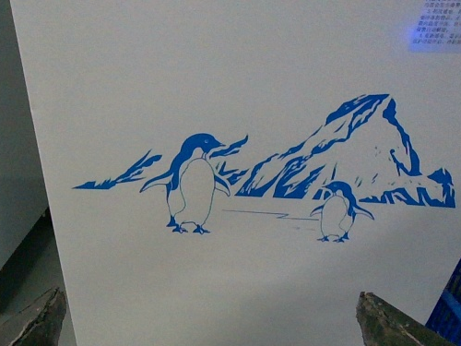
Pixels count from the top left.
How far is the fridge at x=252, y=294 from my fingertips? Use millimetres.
414 mm.

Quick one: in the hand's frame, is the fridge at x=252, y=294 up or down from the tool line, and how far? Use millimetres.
Down by 261 mm.

